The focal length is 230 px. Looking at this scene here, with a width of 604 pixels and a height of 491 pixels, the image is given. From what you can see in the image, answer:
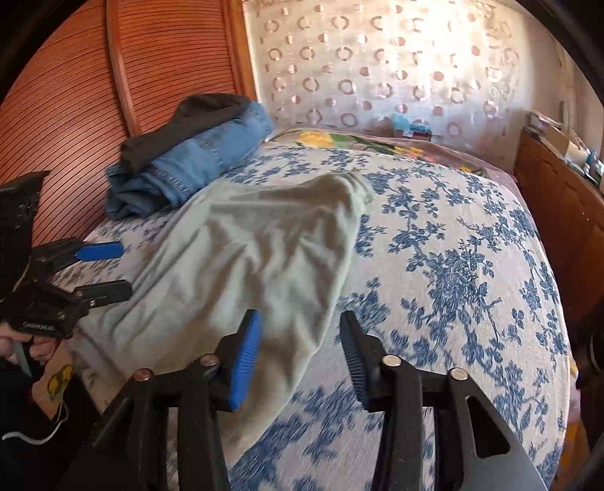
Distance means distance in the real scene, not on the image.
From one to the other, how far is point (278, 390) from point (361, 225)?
0.574ft

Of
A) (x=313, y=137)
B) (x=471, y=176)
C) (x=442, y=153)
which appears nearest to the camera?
(x=471, y=176)

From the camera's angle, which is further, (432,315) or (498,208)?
(498,208)

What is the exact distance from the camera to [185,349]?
148mm

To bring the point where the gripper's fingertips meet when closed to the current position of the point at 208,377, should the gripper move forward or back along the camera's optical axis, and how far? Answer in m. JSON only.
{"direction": "back", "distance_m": 0.059}

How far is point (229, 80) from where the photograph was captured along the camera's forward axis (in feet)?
3.138

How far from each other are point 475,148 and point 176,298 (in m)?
2.194

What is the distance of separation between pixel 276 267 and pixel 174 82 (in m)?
1.061

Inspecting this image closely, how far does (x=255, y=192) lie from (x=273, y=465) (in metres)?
0.285

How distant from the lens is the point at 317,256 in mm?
192

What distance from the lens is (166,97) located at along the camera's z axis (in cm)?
70.0

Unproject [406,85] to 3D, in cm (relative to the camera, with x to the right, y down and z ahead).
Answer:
(86.6, -140.4, 135.0)

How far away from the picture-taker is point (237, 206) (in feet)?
0.876

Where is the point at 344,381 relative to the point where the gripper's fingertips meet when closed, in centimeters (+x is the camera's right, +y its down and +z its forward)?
(2.8, 3.8, 0.4)

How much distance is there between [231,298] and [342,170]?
0.252 m

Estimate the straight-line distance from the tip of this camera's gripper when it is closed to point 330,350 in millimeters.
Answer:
37

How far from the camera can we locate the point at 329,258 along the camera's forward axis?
0.621 feet

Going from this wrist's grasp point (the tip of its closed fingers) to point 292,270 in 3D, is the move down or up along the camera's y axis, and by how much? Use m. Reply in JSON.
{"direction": "up", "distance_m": 0.030}

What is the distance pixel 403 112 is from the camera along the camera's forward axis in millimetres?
1521

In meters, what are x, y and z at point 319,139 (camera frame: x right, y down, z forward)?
(0.124, -0.679, 1.191)

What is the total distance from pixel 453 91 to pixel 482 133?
16.18 inches

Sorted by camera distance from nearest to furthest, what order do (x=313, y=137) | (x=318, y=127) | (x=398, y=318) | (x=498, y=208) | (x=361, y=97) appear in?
(x=398, y=318) < (x=498, y=208) < (x=313, y=137) < (x=361, y=97) < (x=318, y=127)

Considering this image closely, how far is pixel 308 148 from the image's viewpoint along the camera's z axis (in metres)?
0.404

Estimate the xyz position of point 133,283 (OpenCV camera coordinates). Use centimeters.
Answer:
(-18.6, 2.4, 22.2)

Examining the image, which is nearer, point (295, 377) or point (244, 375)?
point (244, 375)

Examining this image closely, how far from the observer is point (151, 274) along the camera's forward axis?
7.99 inches

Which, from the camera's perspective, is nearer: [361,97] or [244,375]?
[244,375]
